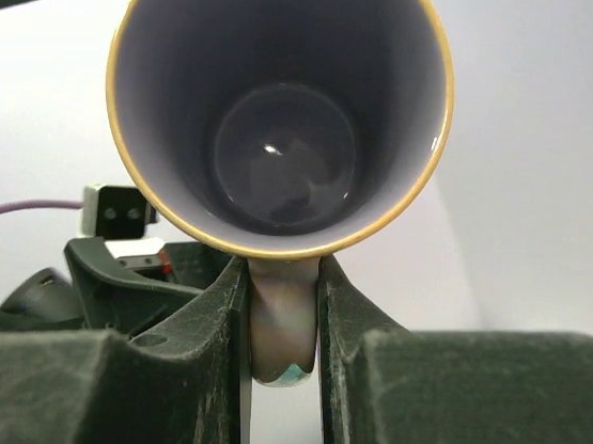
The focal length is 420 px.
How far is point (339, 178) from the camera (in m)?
0.172
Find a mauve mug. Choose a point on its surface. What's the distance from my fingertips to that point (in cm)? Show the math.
Where the fingertips would meet: pixel (292, 259), depth ≈ 14.9 cm
Mauve mug: pixel (280, 74), depth ≈ 16.6 cm
Ahead = object depth - fingertip depth = 16.6 - 14.9 = 1.7 cm
Right of the fingertips ≈ -0.5 cm
Down from the fingertips ≈ -7.1 cm
Total distance = sqrt(ahead^2 + right^2 + down^2) = sqrt(1.7^2 + (-0.5)^2 + (-7.1)^2) = 7.3 cm
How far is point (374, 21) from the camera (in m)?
0.115
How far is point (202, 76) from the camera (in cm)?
14.4
